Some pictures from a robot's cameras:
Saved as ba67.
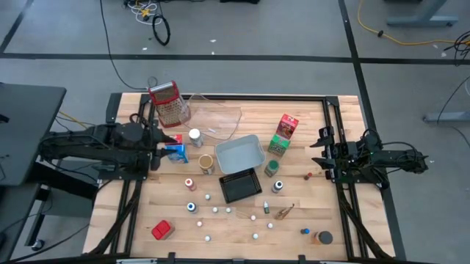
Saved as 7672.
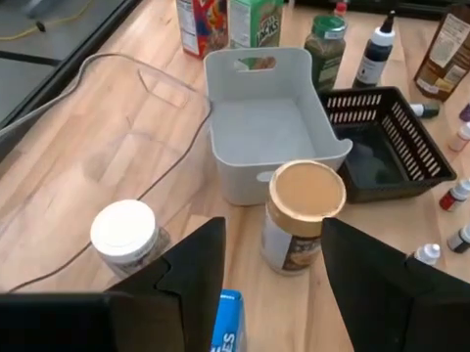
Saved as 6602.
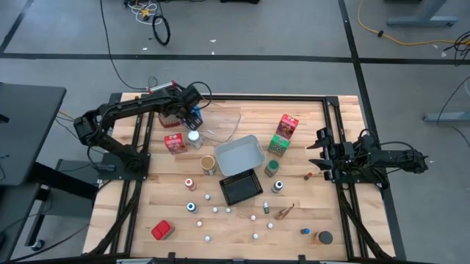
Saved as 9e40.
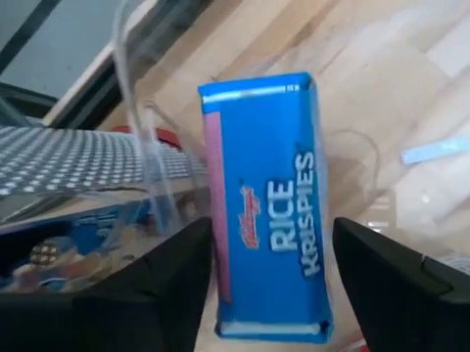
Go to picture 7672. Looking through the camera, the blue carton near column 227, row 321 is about 17.2cm away.
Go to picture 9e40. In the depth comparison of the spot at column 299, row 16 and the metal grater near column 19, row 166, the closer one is the metal grater near column 19, row 166.
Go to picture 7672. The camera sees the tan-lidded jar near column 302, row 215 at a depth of 23.0cm.
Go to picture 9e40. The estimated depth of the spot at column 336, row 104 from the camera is 20.9cm.
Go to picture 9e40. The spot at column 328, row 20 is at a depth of 21.0cm.
